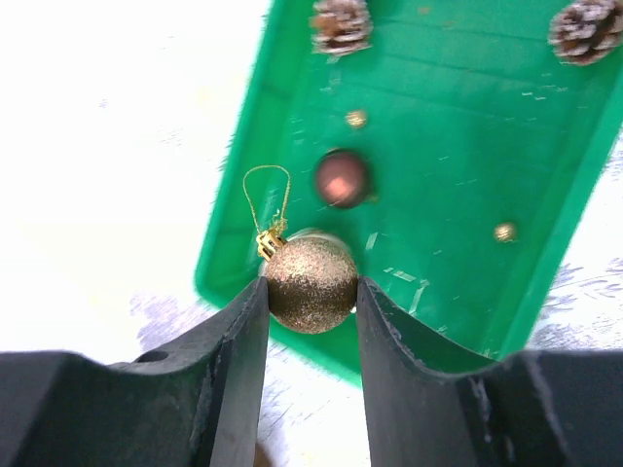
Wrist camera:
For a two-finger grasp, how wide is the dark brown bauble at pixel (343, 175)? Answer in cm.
4.1 cm.
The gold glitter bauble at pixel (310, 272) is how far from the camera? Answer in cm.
14.2 cm.
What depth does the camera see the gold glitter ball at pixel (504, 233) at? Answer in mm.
270 mm.
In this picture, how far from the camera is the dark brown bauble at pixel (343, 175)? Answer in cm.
28.4 cm.
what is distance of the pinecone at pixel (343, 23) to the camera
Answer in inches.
11.1 in.
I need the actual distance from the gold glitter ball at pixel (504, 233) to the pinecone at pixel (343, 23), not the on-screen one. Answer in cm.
19.4 cm.
